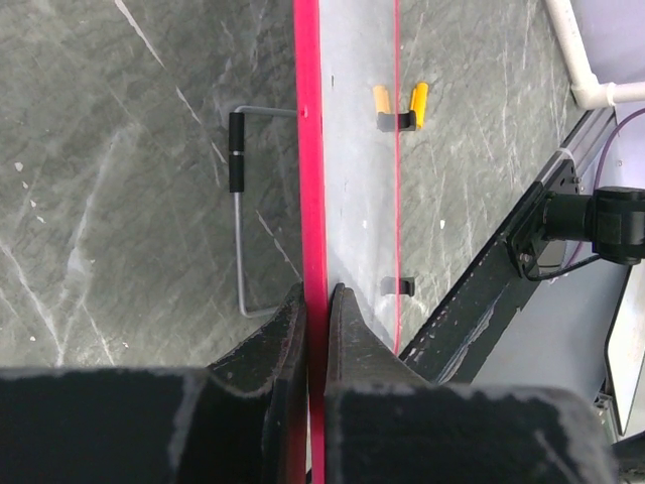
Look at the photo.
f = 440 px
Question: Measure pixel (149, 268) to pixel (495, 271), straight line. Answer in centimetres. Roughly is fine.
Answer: 41 cm

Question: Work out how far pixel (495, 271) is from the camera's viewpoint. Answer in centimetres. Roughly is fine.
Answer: 53 cm

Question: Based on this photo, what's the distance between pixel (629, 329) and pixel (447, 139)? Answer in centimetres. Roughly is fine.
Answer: 69 cm

